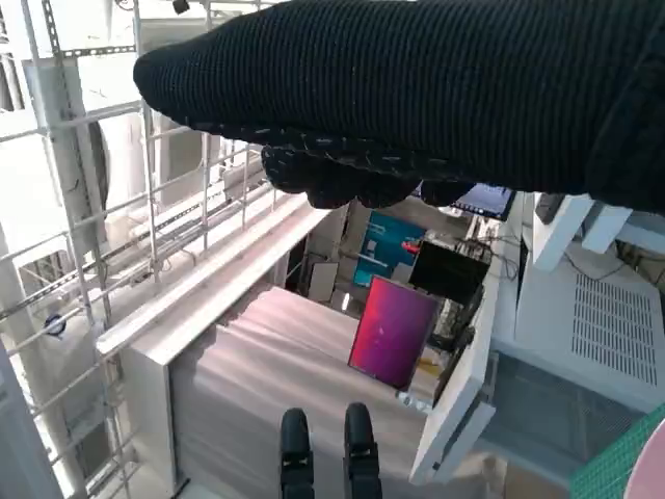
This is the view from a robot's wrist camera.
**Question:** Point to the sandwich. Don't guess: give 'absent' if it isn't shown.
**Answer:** absent

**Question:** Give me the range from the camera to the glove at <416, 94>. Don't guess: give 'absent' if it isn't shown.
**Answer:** approximately 0.062 m

